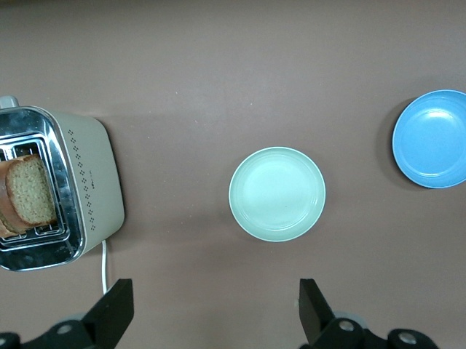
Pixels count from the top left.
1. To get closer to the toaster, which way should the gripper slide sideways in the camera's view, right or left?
left
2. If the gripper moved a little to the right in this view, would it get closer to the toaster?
no
